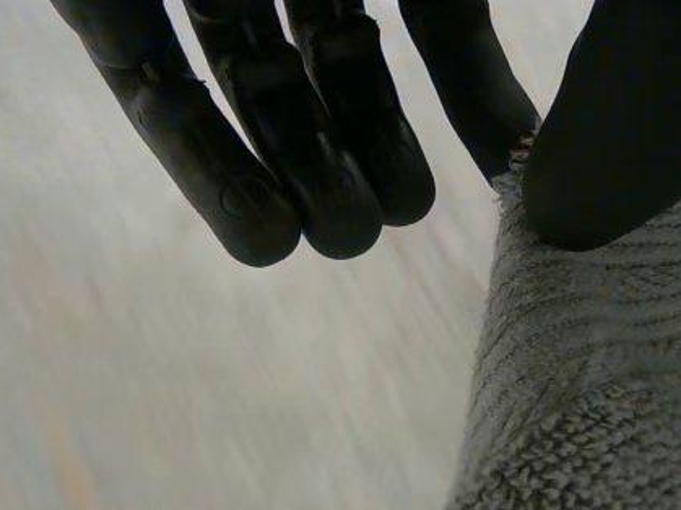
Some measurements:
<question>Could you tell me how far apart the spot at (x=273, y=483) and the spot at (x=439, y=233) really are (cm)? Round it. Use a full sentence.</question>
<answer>The segment joining the spot at (x=273, y=483) and the spot at (x=439, y=233) has a length of 26 centimetres.</answer>
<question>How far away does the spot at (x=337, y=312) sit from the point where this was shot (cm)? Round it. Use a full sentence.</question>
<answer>Measured from the camera, the spot at (x=337, y=312) is 56 centimetres away.</answer>
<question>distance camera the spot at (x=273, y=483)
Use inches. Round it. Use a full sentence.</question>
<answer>From the viewpoint of this photo, the spot at (x=273, y=483) is 20 inches away.</answer>
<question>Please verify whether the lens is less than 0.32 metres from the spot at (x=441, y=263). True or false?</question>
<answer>false</answer>
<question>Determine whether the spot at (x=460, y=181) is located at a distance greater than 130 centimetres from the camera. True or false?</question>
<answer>false</answer>
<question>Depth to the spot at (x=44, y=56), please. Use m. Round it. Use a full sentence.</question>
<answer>In camera coordinates, the spot at (x=44, y=56) has a depth of 0.64 metres.</answer>
